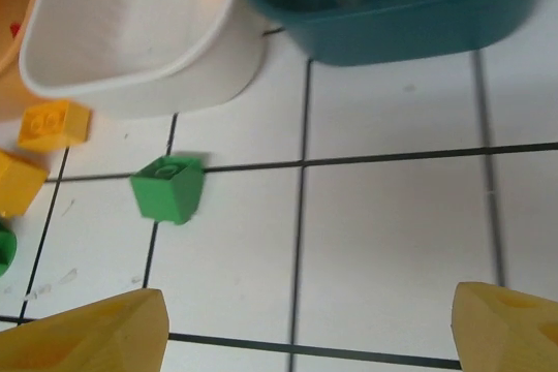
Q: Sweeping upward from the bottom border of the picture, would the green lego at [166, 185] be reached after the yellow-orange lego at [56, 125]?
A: no
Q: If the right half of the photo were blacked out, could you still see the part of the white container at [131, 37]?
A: yes
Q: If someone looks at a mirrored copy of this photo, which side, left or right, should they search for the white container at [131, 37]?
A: right
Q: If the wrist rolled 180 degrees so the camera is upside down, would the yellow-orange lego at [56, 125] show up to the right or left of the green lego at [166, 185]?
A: right
